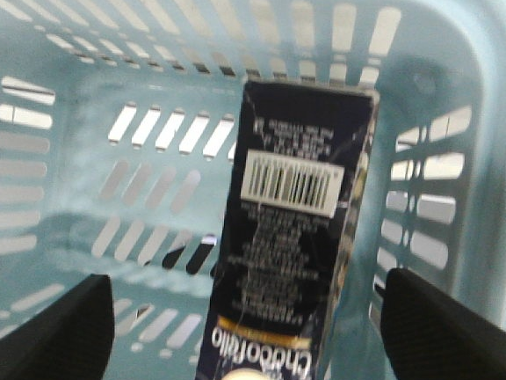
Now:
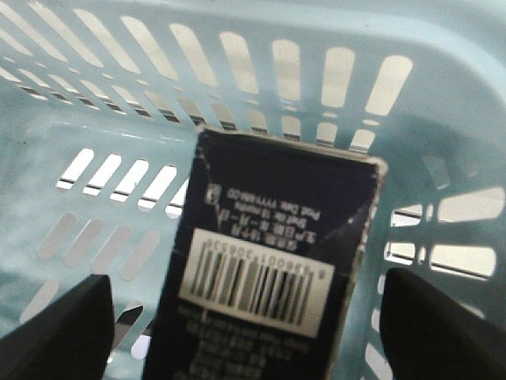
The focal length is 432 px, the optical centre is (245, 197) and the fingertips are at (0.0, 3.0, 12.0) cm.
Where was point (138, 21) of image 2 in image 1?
out of view
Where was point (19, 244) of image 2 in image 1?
[84, 189]
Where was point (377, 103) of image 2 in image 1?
[378, 45]
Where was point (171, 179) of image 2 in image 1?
[205, 124]
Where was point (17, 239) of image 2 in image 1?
[81, 185]
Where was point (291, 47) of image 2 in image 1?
[306, 5]
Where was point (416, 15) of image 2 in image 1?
out of view
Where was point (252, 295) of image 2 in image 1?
[290, 191]
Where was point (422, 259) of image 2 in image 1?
[418, 174]
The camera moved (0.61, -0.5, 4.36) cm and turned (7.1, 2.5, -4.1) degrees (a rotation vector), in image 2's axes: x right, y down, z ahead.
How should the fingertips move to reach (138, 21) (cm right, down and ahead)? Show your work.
Same point in image 1: out of view, so can't triangulate
Depth ≈ 13.5 cm
Right of the camera = (x − centre x) × depth ÷ focal length = (138 − 245) × 13.5 ÷ 432 = -3.3 cm
Down from the camera = (y − centre y) × depth ÷ focal length = (21 − 197) × 13.5 ÷ 432 = -5.5 cm
Offset = (right, down, depth) − fingertips = (-3.3, -5.5, 13.5) − (0.0, 3.0, 12.0) = (-3.3, -8.5, 1.5) cm
Between the fingers? no
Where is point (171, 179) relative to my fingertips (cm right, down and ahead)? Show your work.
Same point in image 1: (205, 124)
Lens distortion: small
With the camera's turn undone = (205, 124) rotated by (-7.1, -2.5, 4.1) degrees = (190, 175)
Parallax in x = 190 − 171 = 19 px
Pixels from centre = 190 − 245 = -55 px
Depth = (focal length × move right − pixels from centre × move ahead) ÷ parallax = (432 × 0.61 − (-55) × 4.36) ÷ 19 = (263.52 − (-239.8)) ÷ 19 = 503.32 ÷ 19 = 26.5 cm
Right of the camera = (x − centre x) × depth ÷ focal length = (171 − 245) × 26.5 ÷ 432 = -4.5 cm
Down from the camera = (y − centre y) × depth ÷ focal length = (179 − 197) × 26.5 ÷ 432 = -1.1 cm
Offset = (right, down, depth) − fingertips = (-4.5, -1.1, 26.5) − (0.0, 3.0, 12.0) = (-4.5, -4.1, 14.5) cm
Between the fingers? no
